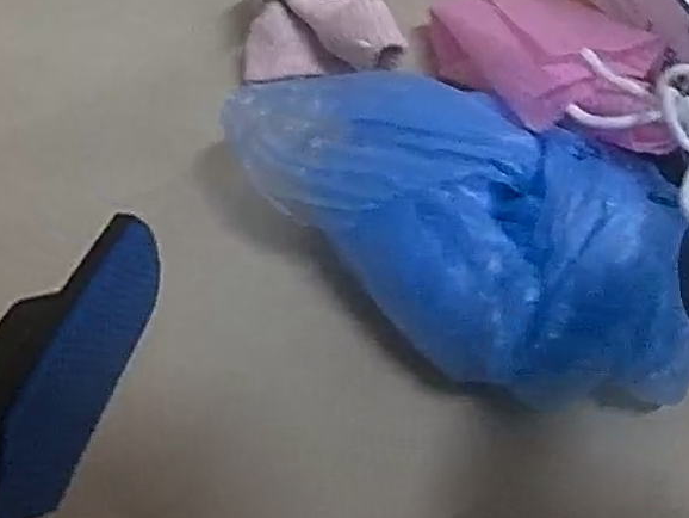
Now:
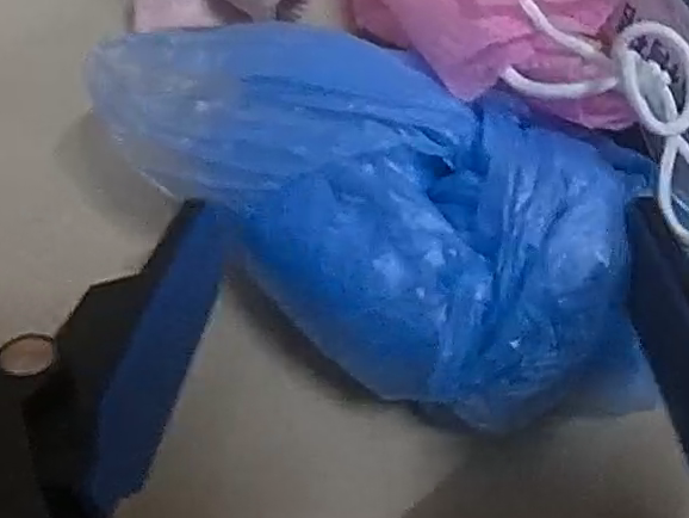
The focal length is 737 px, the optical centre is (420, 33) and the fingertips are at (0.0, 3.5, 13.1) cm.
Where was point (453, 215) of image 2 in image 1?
[514, 231]
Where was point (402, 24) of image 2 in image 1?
[481, 71]
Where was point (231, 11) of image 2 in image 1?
[335, 61]
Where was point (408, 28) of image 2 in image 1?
[487, 74]
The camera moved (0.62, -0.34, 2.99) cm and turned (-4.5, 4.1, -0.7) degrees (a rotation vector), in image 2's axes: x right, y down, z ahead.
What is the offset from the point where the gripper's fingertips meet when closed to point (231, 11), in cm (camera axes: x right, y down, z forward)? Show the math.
In image 1: (335, 61)
Lens distortion: small
Corrected for the turn = (335, 61) rotated by (4.5, -4.1, 0.7) degrees = (281, 2)
Parallax in x = 281 − 231 = 50 px
Pixels from centre = 281 − 420 = -139 px
Depth = (focal length × move right − pixels from centre × move ahead) ÷ parallax = (737 × 0.62 − (-139) × 2.99) ÷ 50 = (456.94 − (-415.61)) ÷ 50 = 872.55 ÷ 50 = 17.5 cm
Right of the camera = (x − centre x) × depth ÷ focal length = (231 − 420) × 17.5 ÷ 737 = -4.5 cm
Down from the camera = (y − centre y) × depth ÷ focal length = (11 − 33) × 17.5 ÷ 737 = -0.5 cm
Offset = (right, down, depth) − fingertips = (-4.5, -0.5, 17.5) − (0.0, 3.5, 13.1) = (-4.5, -4.0, 4.4) cm
Is that point where the fingertips would close? no
